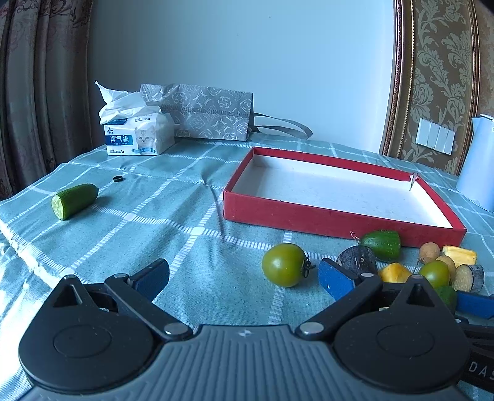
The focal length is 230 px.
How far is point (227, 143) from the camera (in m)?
0.511
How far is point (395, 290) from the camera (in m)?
0.077
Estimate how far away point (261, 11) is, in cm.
58.3
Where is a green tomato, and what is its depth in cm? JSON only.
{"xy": [283, 262], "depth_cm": 16.5}
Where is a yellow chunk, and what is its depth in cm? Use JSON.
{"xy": [393, 273], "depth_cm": 15.4}
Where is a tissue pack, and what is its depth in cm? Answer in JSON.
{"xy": [146, 135], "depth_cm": 40.5}
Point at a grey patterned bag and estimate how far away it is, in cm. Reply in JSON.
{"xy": [203, 112], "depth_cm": 50.8}
